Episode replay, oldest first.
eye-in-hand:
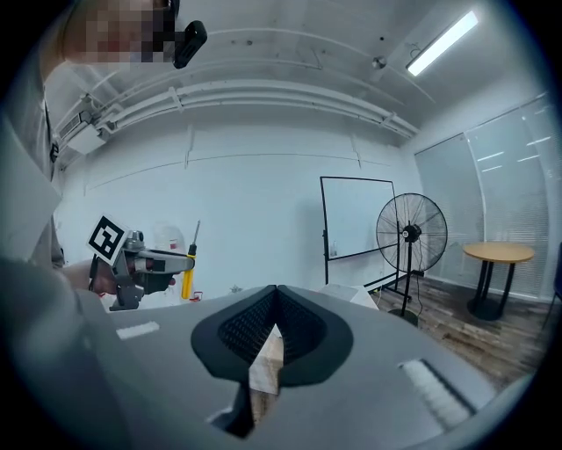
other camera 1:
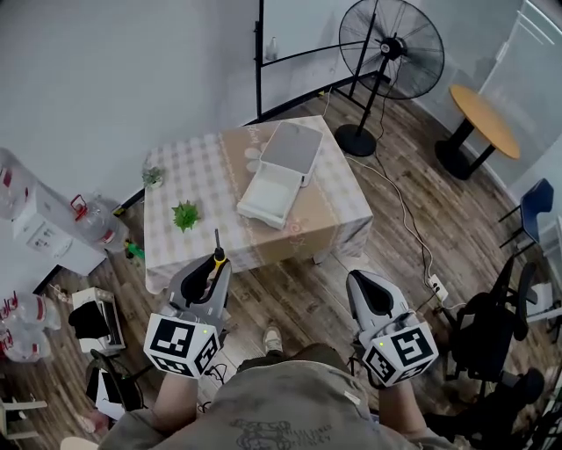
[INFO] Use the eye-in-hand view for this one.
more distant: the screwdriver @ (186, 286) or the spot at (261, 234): spot at (261, 234)
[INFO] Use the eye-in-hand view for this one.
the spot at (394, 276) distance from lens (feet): 6
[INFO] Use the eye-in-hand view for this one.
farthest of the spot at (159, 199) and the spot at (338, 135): spot at (338, 135)
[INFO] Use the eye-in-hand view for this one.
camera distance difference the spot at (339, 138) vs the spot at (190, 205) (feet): 1
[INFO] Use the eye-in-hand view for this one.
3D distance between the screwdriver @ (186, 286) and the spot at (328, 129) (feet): 8
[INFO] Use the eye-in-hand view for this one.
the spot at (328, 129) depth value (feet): 6
